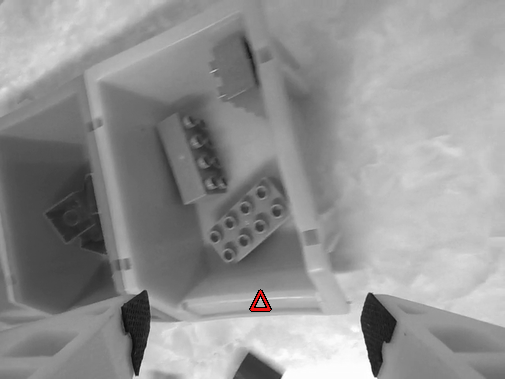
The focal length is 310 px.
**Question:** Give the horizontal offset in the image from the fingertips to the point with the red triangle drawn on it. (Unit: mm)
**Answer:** right by 5 millimeters

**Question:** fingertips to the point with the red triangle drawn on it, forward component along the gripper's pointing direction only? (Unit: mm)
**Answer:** roughly 76 millimeters

